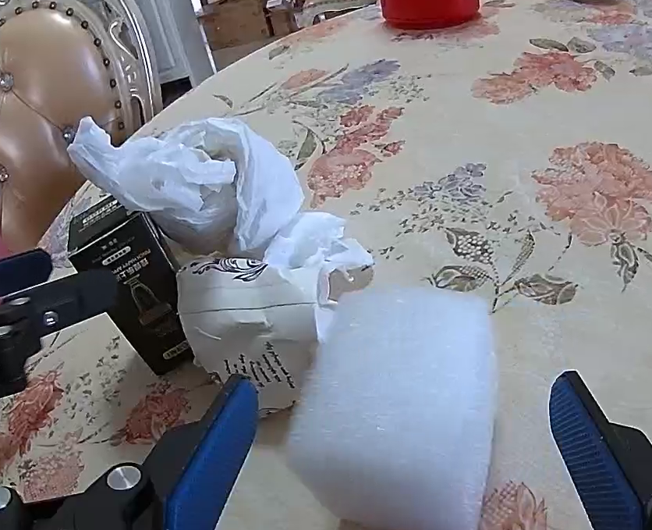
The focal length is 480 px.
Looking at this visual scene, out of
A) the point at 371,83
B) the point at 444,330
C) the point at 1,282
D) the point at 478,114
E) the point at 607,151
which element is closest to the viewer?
the point at 444,330

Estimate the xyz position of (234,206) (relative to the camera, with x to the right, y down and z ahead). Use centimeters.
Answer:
(-4.2, -2.7, 21.8)

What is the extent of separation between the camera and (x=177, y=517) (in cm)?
7.3

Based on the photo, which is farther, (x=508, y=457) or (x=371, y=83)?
(x=371, y=83)

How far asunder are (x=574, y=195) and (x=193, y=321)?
22.9 centimetres

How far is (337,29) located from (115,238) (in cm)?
57.3

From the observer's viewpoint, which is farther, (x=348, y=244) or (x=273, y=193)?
(x=348, y=244)

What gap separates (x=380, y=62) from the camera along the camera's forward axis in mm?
500

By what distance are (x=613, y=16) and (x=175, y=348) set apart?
66.7cm

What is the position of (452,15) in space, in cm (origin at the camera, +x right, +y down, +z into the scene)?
(15.5, -32.7, 55.2)

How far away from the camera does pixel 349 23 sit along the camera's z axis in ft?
2.182

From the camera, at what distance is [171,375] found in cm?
23.9

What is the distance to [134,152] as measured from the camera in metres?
0.173

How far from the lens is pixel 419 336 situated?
14.1 cm

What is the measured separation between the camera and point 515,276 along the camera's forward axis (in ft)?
0.757

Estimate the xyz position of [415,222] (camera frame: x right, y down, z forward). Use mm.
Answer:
(53, -26, 281)

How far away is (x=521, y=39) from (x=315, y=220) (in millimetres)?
410

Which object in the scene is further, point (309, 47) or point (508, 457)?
point (309, 47)

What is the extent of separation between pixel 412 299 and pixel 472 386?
3.7cm

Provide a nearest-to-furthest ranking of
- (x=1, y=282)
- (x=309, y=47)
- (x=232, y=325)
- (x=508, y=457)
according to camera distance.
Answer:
(x=508, y=457) → (x=232, y=325) → (x=1, y=282) → (x=309, y=47)

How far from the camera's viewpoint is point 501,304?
0.220 metres

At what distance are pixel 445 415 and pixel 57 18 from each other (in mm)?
692

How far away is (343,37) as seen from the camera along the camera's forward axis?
608 mm
